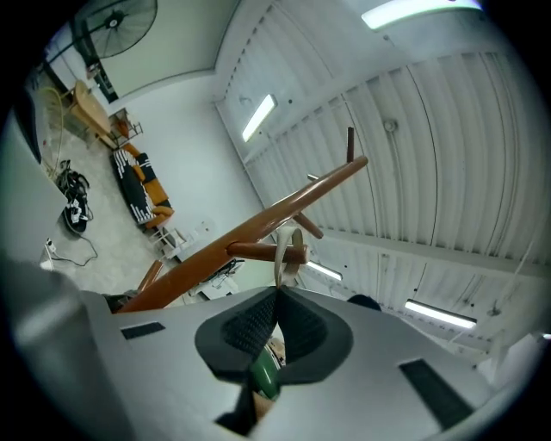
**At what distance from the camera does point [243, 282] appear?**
15.6 feet

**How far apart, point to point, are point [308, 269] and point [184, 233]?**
14.9 feet

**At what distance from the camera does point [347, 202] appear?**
6.8 feet

